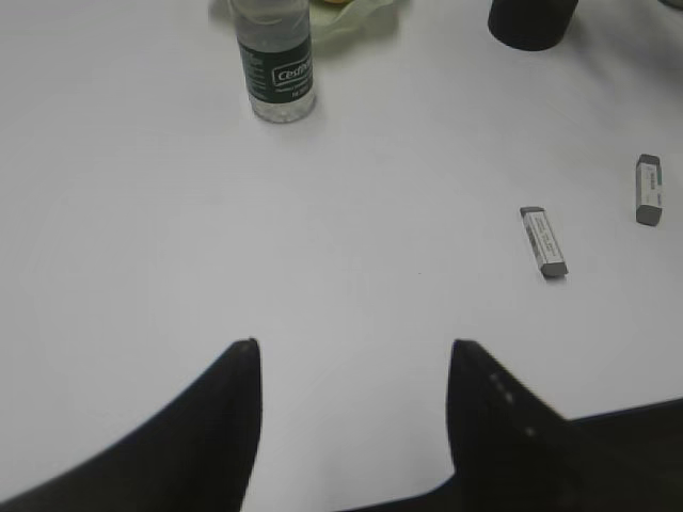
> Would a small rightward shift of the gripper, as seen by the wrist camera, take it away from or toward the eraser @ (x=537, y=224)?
toward
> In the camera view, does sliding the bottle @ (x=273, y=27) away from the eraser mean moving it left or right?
left
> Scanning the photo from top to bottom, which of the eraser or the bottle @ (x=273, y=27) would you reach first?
the bottle
